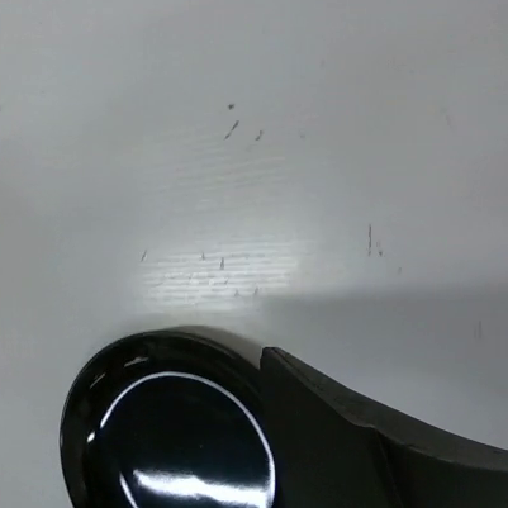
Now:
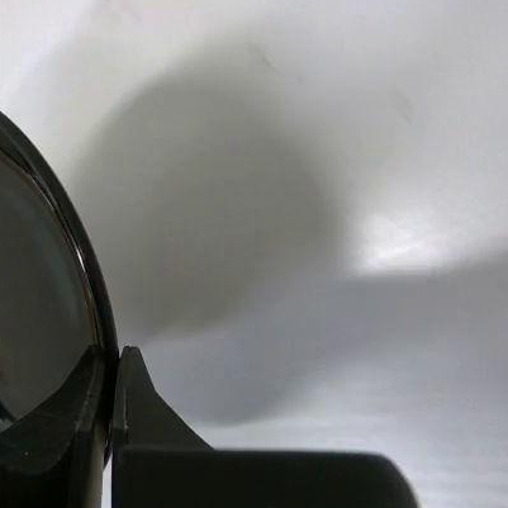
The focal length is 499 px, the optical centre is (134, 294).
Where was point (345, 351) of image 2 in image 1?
hidden
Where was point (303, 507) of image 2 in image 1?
on the gripper
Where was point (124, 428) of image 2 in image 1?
on the gripper
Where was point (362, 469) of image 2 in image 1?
on the gripper
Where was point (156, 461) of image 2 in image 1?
on the gripper
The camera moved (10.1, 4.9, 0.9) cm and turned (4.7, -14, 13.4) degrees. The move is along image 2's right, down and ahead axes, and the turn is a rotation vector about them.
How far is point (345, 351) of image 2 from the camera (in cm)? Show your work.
Same point in image 1: hidden, so can't triangulate
Depth by eye ≈ 17.2 cm
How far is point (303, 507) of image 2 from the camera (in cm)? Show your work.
Same point in image 1: it moves with the camera, so can't triangulate
Depth by eye ≈ 3.1 cm
